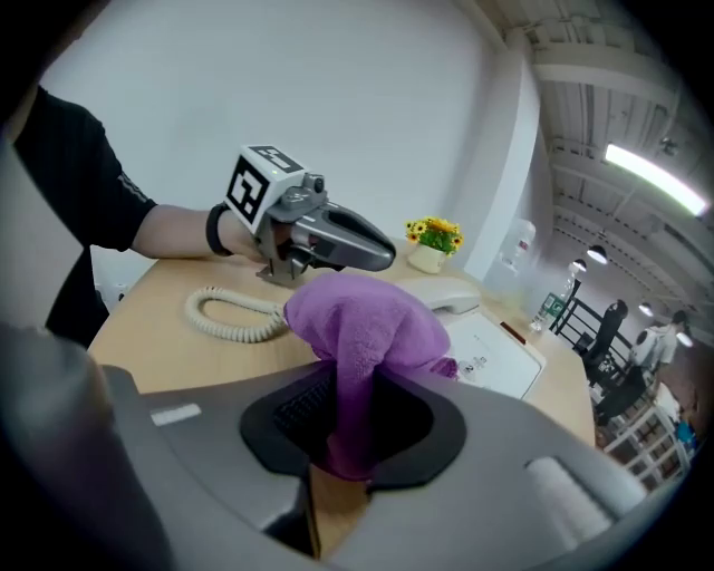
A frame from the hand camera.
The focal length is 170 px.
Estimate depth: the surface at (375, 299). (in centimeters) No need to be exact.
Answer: 10 cm
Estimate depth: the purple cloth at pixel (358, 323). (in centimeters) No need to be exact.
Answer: 9 cm
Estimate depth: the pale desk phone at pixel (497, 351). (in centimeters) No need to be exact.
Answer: 13 cm
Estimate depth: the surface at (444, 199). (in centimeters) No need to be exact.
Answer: 99 cm
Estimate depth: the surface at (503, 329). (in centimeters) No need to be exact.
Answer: 16 cm
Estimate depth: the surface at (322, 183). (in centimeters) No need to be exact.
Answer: 19 cm
